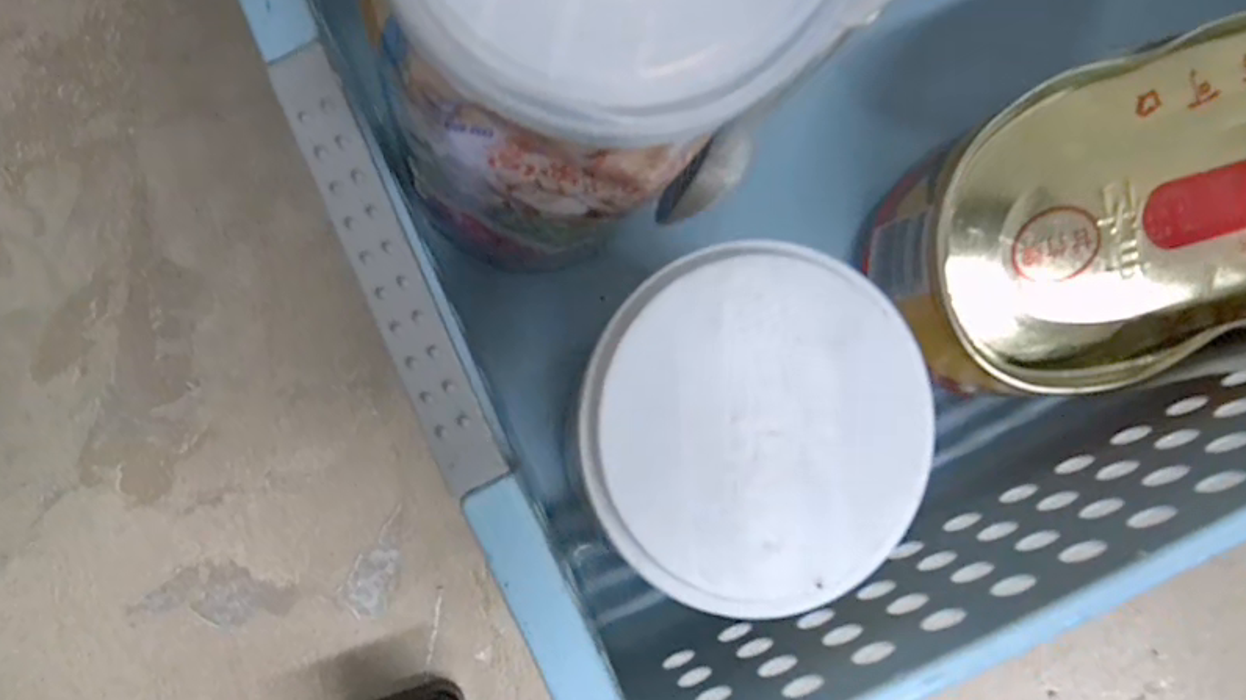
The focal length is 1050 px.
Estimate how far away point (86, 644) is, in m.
0.267
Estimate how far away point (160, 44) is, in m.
0.261
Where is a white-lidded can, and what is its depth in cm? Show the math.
Pixel: (759, 390)
Edges: (576, 430), (933, 430)
Size in pixels = 933 − 576 = 357 px
Physical size ≈ 6.6 cm
Depth = focal length × physical size / size in pixels = 1050 × 6.6 / 357 = 19.4 cm
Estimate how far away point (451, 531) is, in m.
0.268
